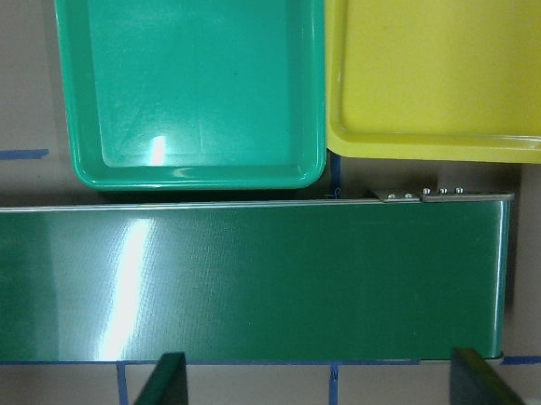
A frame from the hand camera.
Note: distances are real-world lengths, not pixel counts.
**Question:** Can you measure the spot at pixel (252, 168) to the spot at pixel (200, 24)?
**Answer:** Approximately 148 mm.

**Question:** Length of the straight line joining the spot at pixel (81, 203) and the spot at pixel (42, 324)?
**Answer:** Around 127 mm, point to point.

**Question:** What's the z-distance of the spot at pixel (492, 286) from the camera?
**Answer:** Roughly 386 mm from the viewpoint.

**Question:** depth of the spot at pixel (436, 294)
**Answer:** I'd say 390 mm.

**Question:** If I'm looking through this camera, how far away is the spot at pixel (534, 123)?
**Answer:** Roughly 420 mm.

